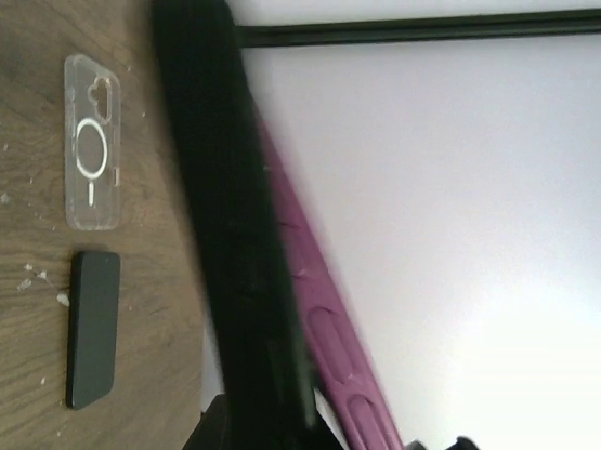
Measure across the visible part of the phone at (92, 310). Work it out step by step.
Physical size ≈ 14.8 cm
Endpoints: (88, 404), (96, 251)
Size in pixels = sqrt((96 - 88)^2 + (404 - 251)^2) = 153 px
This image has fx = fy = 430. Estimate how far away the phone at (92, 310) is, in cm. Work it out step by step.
Distance = focal length * physical size / size in pixels = 430 * 14.8 / 153 = 41.6 cm
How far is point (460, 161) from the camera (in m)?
0.749
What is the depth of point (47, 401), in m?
0.356
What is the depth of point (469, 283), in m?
0.753
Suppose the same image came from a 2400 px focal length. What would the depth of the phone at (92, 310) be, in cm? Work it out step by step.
Distance = focal length * physical size / size in pixels = 2400 * 14.8 / 153 = 232.2 cm
